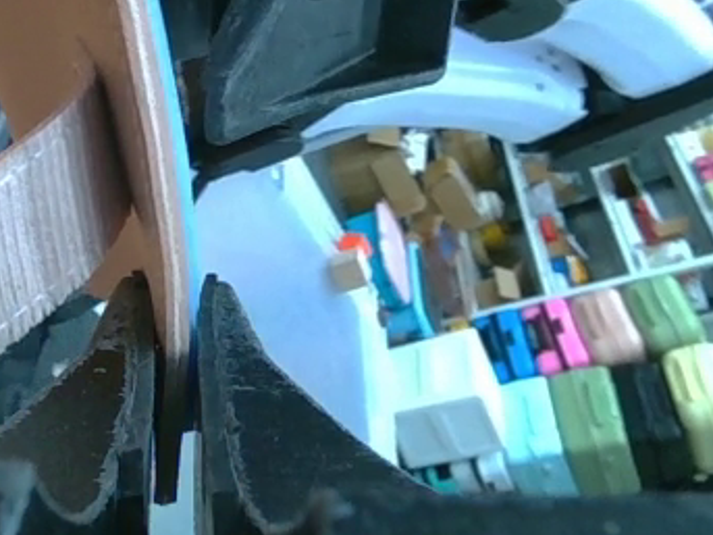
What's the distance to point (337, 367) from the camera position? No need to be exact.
It's about 0.8m away.
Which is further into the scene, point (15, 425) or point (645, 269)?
Point (645, 269) sits farther back.
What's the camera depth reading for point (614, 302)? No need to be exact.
Depth: 4.6m.
